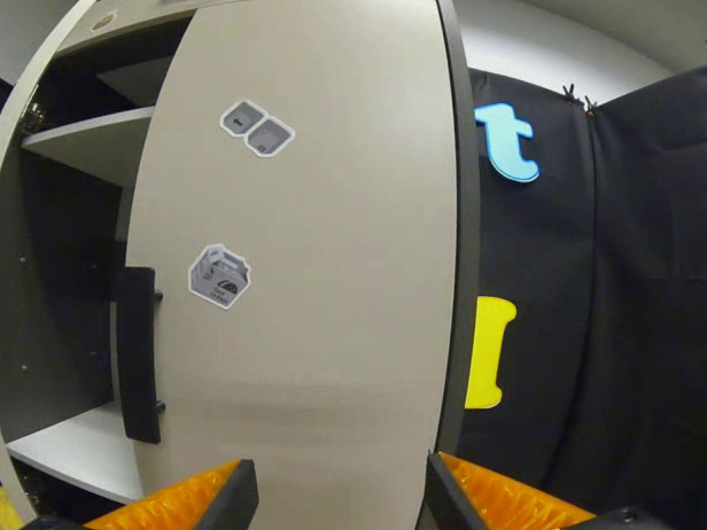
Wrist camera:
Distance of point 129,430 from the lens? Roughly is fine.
21 centimetres
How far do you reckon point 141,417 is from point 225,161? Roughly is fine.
23 centimetres
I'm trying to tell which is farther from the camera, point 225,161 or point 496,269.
Point 496,269
